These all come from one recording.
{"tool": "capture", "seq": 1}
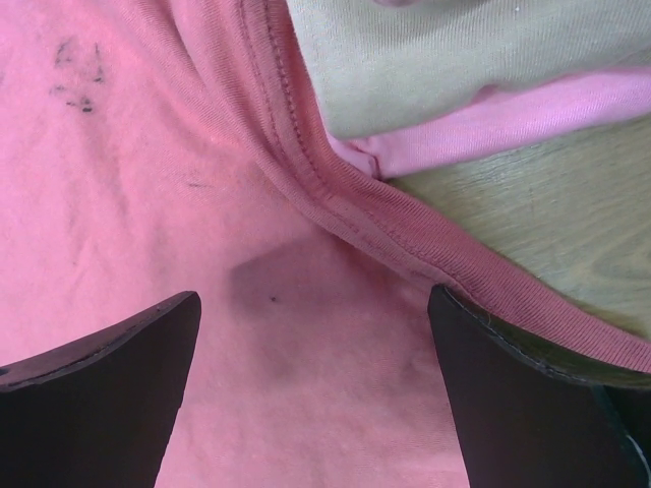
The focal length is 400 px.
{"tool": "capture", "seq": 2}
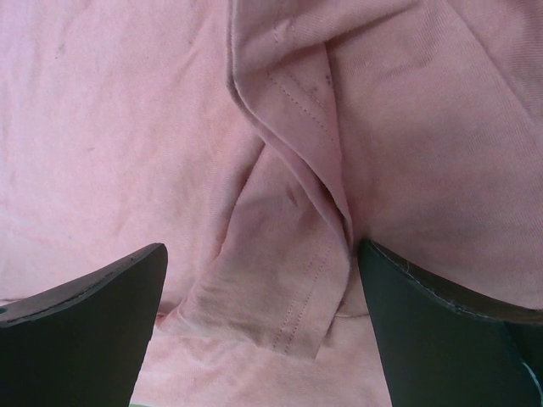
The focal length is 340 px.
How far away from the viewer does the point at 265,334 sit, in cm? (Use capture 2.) approx. 16.7 centimeters
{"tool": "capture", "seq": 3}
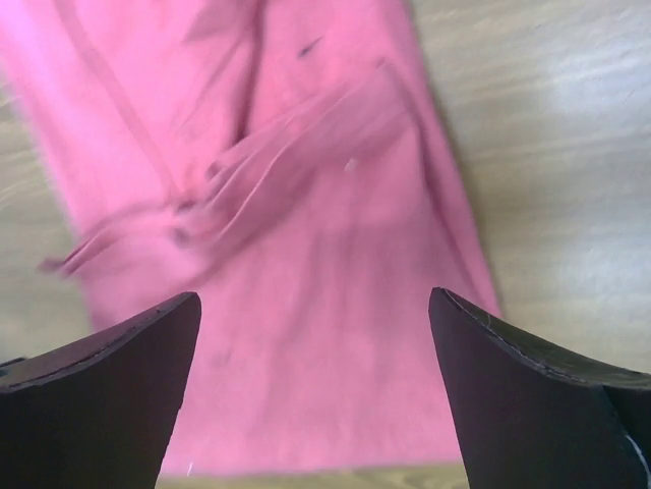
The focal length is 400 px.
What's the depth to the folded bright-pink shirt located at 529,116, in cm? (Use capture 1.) approx. 11.2 centimeters
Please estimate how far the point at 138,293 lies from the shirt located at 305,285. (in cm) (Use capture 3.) approx. 13.8 centimeters
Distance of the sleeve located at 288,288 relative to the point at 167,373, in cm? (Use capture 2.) approx. 15.6 centimeters
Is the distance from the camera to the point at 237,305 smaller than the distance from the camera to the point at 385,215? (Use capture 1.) no
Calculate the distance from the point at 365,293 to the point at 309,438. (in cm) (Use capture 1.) approx. 7.3 centimeters
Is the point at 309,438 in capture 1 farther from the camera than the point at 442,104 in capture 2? yes
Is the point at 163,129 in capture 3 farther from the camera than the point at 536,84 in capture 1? yes
